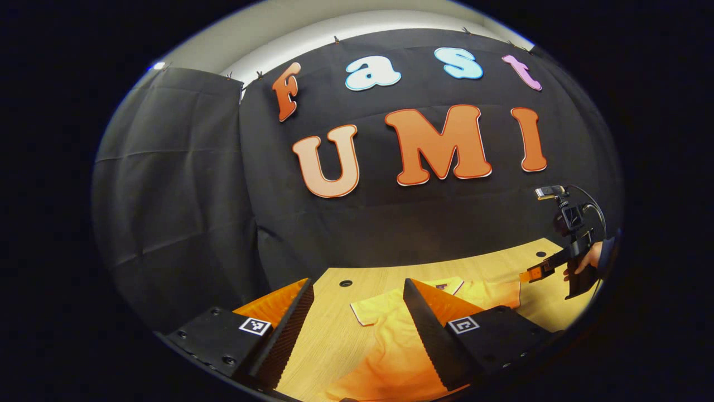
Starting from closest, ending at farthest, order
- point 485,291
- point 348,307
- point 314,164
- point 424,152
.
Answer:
point 485,291, point 348,307, point 424,152, point 314,164

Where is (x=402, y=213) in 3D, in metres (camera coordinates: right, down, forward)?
(0.168, 0.031, 0.634)

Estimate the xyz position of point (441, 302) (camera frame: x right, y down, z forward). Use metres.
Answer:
(0.059, 0.077, 0.097)

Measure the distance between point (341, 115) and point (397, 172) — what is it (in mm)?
336

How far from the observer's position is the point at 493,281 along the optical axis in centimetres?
38.0

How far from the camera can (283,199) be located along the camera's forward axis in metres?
0.739

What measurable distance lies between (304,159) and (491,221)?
79.6cm

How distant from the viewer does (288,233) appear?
2.434 ft

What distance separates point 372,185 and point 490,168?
1.477 ft

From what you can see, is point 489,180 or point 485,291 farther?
point 489,180

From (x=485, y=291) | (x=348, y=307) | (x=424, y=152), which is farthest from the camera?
(x=424, y=152)

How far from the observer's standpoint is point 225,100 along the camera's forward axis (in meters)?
0.570

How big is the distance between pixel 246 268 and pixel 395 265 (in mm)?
651

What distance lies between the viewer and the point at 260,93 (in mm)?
676

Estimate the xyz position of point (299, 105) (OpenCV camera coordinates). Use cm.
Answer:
(-25.7, -51.8, 66.6)

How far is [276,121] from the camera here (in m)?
0.714

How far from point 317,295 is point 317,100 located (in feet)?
2.879

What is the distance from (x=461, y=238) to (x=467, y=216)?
9.6cm

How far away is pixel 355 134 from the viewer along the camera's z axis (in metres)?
0.621

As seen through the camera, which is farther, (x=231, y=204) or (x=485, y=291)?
(x=231, y=204)

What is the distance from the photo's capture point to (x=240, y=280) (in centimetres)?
59.8

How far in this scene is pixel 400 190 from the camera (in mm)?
623

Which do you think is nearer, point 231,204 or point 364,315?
point 364,315
